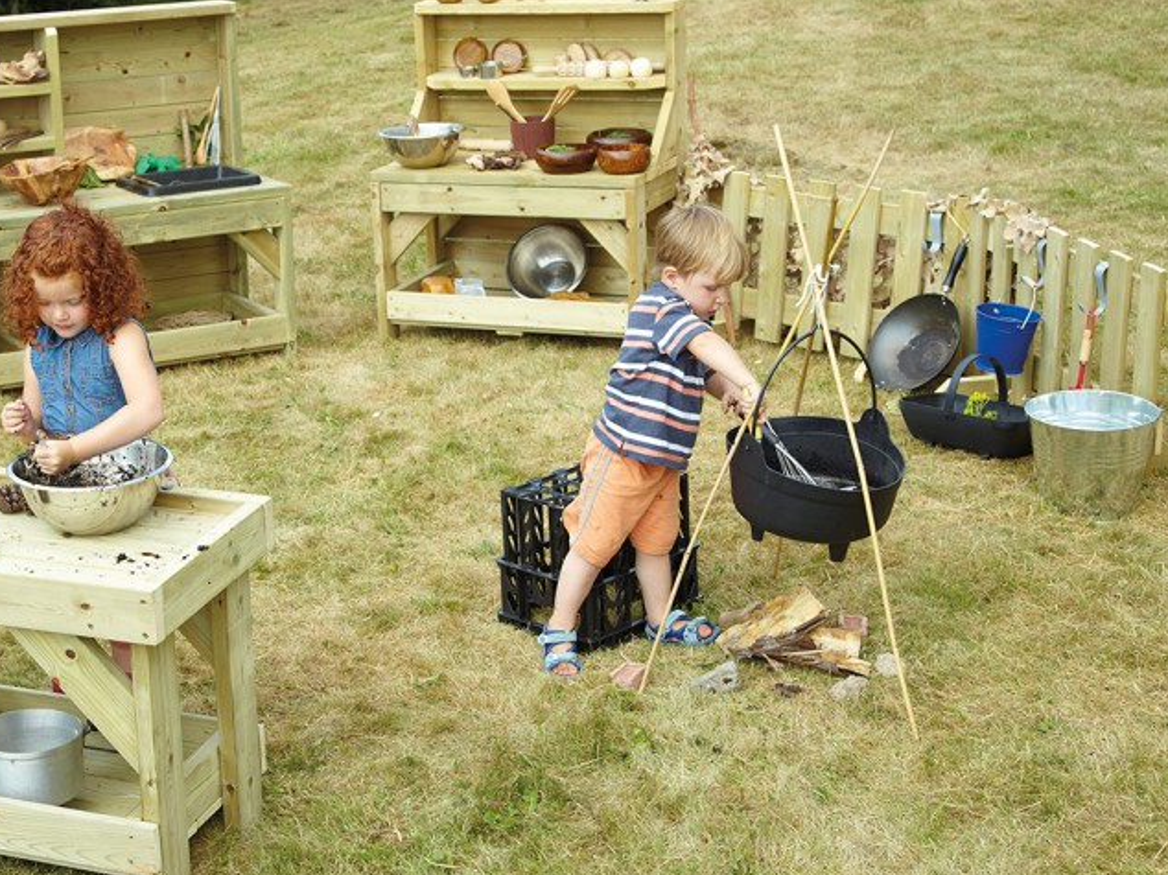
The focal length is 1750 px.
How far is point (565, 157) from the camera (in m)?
9.36
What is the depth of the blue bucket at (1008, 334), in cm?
786.7
